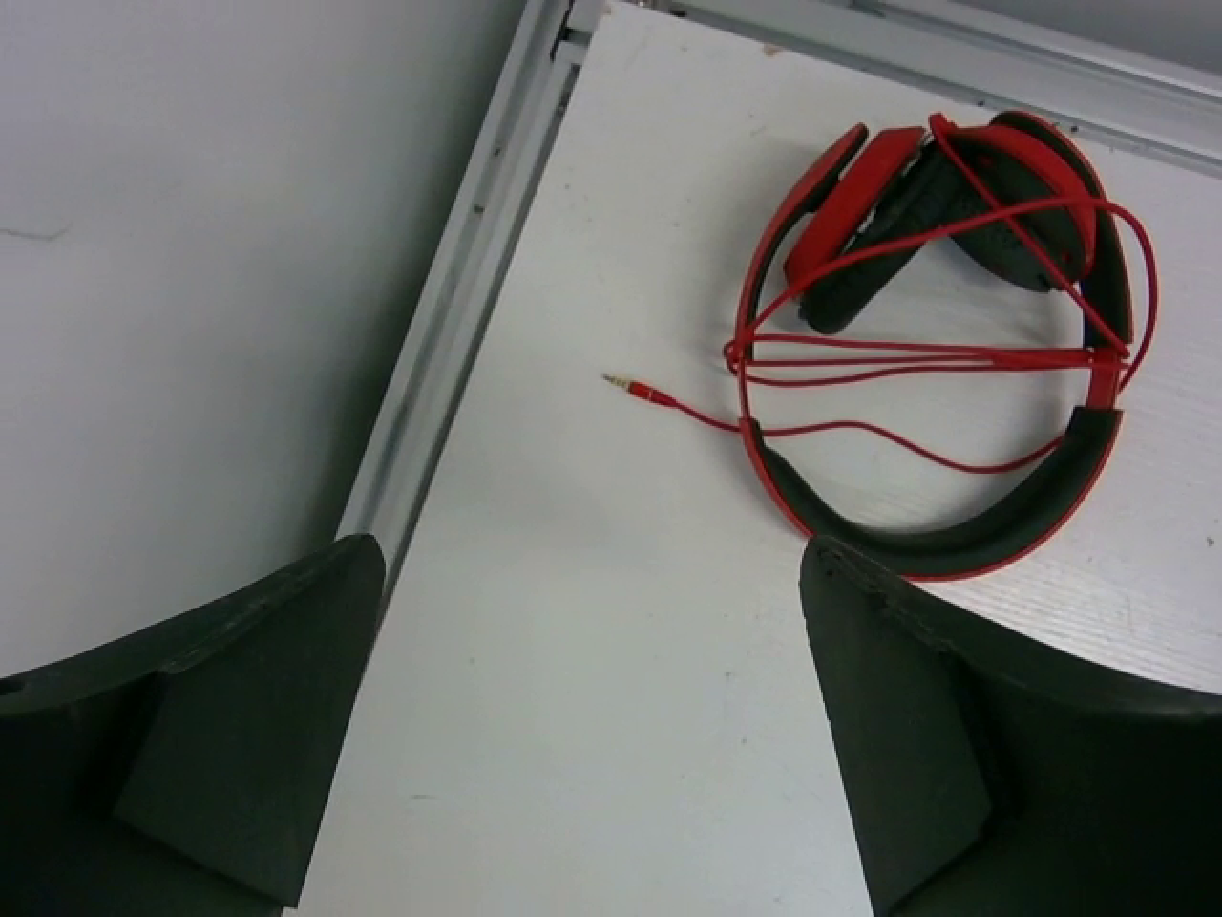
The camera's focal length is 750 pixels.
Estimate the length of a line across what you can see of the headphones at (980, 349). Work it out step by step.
True size ≈ 17.1 cm
Edges: (751, 265), (1116, 400)
Size in pixels = √((1116 − 751)² + (400 − 265)²) = 389 px
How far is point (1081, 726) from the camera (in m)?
0.06
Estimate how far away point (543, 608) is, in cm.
38.7
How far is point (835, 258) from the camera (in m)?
0.30
